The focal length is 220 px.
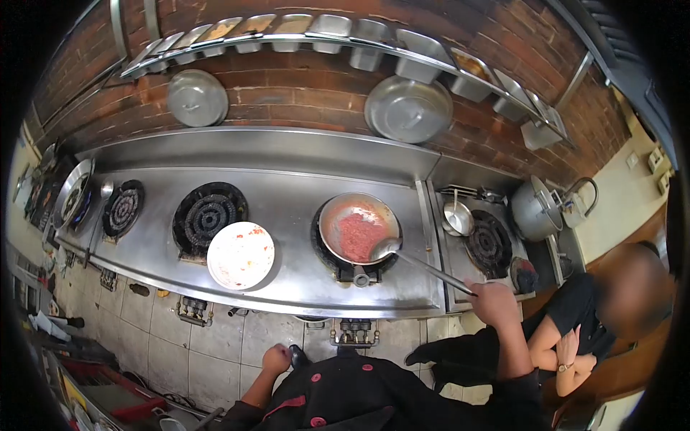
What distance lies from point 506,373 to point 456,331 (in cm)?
136.3

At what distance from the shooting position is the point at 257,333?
4.053ft

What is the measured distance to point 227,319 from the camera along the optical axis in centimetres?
126.5

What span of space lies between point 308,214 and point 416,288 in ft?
1.57

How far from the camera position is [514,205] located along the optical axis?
881 millimetres

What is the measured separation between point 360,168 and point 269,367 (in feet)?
2.76

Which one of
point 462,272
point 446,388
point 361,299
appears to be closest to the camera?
point 361,299

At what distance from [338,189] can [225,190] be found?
1.539 feet

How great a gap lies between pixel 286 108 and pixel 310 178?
30.4 cm

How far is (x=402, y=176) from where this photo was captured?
3.231 feet

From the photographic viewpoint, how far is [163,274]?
0.61m

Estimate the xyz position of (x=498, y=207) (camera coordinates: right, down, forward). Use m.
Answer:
(0.854, -0.107, 1.022)

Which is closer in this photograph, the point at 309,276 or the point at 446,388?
the point at 309,276

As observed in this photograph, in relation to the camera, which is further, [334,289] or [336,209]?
[336,209]

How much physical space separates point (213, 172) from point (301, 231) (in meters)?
0.47

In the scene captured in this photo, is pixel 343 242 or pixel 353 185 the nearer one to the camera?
pixel 343 242

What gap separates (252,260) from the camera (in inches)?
27.44

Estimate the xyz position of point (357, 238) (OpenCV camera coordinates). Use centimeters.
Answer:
(4.0, 4.0, 75.3)

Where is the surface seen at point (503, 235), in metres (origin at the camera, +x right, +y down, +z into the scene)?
(0.816, 0.044, 0.932)

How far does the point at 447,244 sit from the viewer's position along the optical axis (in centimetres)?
84.2

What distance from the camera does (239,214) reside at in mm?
771

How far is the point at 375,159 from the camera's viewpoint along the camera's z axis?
943 millimetres

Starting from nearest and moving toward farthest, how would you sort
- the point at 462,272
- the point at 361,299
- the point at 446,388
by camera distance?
1. the point at 361,299
2. the point at 462,272
3. the point at 446,388
